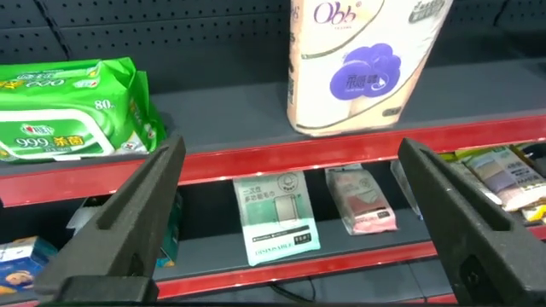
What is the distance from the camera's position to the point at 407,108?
37.7cm

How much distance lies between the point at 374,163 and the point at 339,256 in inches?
11.75

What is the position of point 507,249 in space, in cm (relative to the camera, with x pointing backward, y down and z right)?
(-7.4, 2.4, 6.1)

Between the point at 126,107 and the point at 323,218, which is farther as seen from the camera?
the point at 323,218

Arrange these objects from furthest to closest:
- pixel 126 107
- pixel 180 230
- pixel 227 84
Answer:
pixel 180 230, pixel 227 84, pixel 126 107

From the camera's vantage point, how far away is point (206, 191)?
0.748 metres

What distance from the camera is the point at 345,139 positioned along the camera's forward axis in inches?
14.20

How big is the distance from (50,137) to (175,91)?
0.593 ft

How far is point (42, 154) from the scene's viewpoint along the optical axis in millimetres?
314

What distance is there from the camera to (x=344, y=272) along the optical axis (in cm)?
97.3

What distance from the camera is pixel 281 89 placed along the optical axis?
0.436 m

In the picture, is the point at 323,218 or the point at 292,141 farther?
the point at 323,218

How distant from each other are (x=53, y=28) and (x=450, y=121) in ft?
2.103

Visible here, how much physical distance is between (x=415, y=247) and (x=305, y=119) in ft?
1.731

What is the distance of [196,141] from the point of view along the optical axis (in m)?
0.356

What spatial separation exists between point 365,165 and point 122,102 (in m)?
0.680

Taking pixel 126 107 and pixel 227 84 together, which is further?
pixel 227 84

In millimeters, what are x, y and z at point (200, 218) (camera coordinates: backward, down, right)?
(-707, 155, -184)

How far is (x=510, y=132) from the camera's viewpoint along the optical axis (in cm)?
39.0

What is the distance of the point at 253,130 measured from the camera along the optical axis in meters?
0.370

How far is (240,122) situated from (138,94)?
0.130m

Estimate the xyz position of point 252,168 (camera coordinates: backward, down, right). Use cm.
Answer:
(-36.2, 1.5, -2.6)

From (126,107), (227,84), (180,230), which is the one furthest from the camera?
(180,230)
